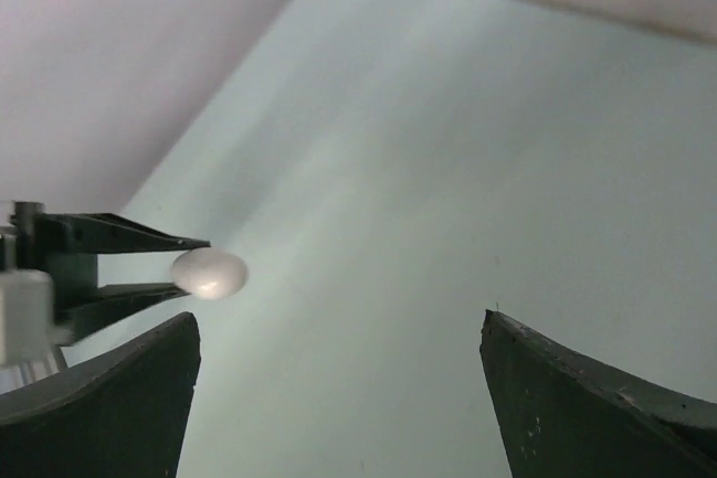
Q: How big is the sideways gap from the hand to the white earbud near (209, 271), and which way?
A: left: 0.087 metres
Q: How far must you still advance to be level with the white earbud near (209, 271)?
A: approx. 0.115 metres
